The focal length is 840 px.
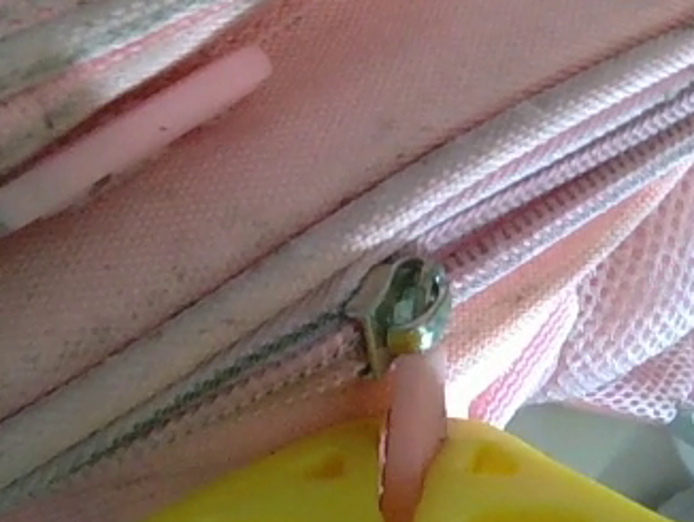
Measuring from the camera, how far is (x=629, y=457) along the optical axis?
261mm

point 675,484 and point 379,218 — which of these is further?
point 675,484

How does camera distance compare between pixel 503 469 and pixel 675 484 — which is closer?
pixel 503 469

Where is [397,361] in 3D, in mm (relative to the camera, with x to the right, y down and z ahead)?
(5, 9, 82)

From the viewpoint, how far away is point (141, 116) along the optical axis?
7.5 centimetres

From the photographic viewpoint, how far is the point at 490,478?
0.080 meters

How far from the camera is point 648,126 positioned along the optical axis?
9.2 centimetres

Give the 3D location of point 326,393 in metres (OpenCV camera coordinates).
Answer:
(-0.002, 0.013, 0.084)

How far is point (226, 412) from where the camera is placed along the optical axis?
0.268 ft

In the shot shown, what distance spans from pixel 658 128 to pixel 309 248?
0.145ft

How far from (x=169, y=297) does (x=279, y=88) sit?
0.024 metres

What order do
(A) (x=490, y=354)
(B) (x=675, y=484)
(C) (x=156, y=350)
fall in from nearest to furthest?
1. (C) (x=156, y=350)
2. (A) (x=490, y=354)
3. (B) (x=675, y=484)

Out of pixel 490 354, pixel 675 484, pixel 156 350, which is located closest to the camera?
pixel 156 350

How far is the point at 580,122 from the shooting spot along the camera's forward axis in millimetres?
87

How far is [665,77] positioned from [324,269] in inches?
1.76

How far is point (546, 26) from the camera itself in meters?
0.090

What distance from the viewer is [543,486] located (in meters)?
0.078

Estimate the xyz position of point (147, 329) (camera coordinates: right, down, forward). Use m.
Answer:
(-0.018, 0.006, 0.078)

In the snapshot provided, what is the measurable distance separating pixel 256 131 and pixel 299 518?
0.119 ft

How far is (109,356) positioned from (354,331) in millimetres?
22

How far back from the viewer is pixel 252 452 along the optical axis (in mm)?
85

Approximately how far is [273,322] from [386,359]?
11 millimetres

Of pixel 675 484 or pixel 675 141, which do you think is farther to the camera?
pixel 675 484
